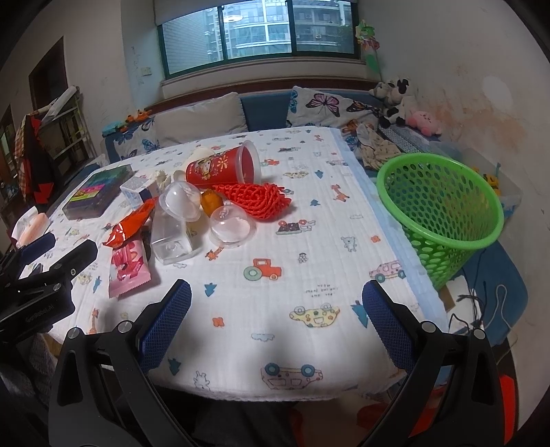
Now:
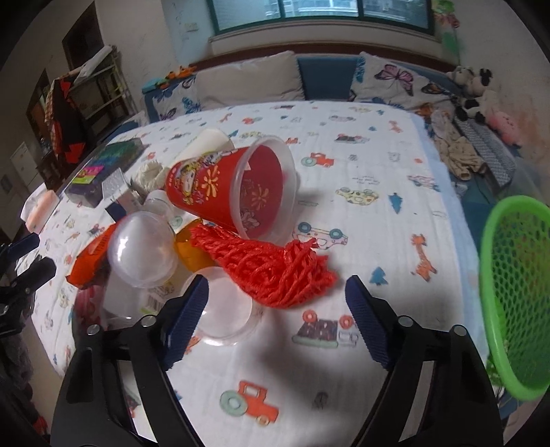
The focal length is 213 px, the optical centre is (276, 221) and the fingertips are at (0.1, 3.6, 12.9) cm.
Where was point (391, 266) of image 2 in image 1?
[321, 198]
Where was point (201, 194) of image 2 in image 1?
[216, 169]
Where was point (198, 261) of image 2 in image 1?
[217, 204]
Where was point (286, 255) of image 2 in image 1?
[269, 190]
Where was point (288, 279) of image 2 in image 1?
[271, 201]
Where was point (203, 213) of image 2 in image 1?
[215, 181]
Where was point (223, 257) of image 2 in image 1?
[235, 192]
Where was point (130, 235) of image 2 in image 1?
[176, 191]
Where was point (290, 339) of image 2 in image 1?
[275, 234]
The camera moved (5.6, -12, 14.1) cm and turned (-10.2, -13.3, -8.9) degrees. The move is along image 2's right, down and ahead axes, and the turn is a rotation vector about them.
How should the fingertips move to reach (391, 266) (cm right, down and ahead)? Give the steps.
Match in image 1: (321, 198)
Lens distortion: too large to triangulate
Depth by eye ~ 16.8 cm
Right of the camera ~ 10.3 cm
Down from the camera ~ 4.1 cm
Offset = (right, down, depth) - fingertips = (10.3, 4.1, 16.8) - (0.1, 3.6, 12.9) = (10.2, 0.5, 3.9) cm
Between the fingers? no
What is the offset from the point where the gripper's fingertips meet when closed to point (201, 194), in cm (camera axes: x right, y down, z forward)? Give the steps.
Match in image 1: (216, 169)
Lens distortion: small
With the camera's turn undone = (216, 169) rotated by (10.2, 13.3, 8.9) degrees = (277, 124)
Parallax in x = 277 - 201 = 76 px
Pixels from centre = 277 - 276 = 1 px
Depth = (focal length * move right - pixels from centre * move ahead) / parallax = (213 * 5.6 - 1 * 14.1) / 76 = (1192.8 - 14.1) / 76 = 1178.7 / 76 = 15.5 cm
Right of the camera ~ -5.8 cm
Down from the camera ~ -2.1 cm
Offset = (right, down, depth) - fingertips = (-5.8, -2.1, 15.5) - (0.1, 3.6, 12.9) = (-5.9, -5.7, 2.6) cm
Between the fingers? no
